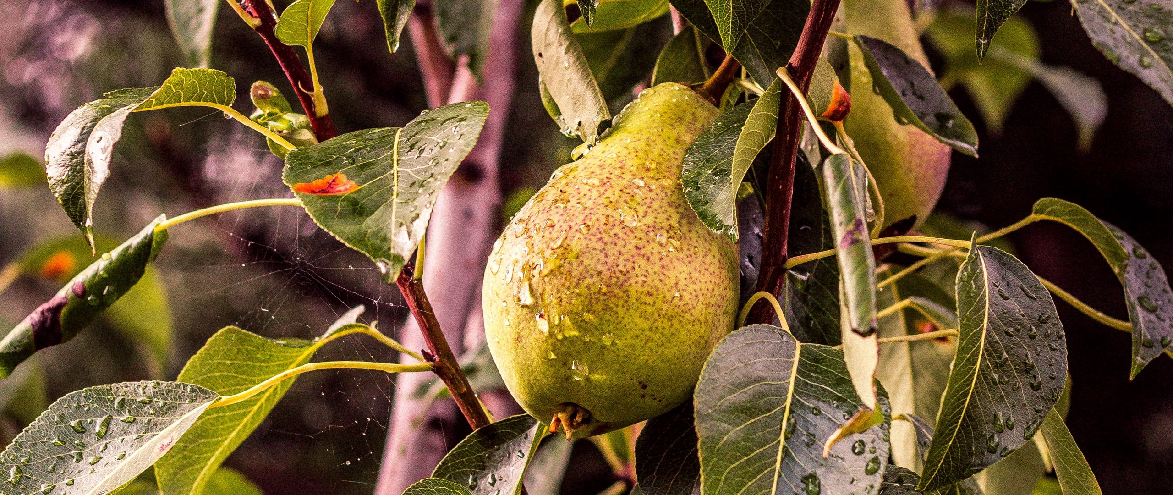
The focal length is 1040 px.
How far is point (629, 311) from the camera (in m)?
0.255
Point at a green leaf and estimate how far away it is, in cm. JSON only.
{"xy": [385, 179], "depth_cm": 24.2}
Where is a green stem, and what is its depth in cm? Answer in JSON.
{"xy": [311, 368], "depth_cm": 30.5}
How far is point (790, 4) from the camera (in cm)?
29.5
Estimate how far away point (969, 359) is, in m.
0.249
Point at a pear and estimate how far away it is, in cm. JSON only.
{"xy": [612, 277], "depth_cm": 25.7}
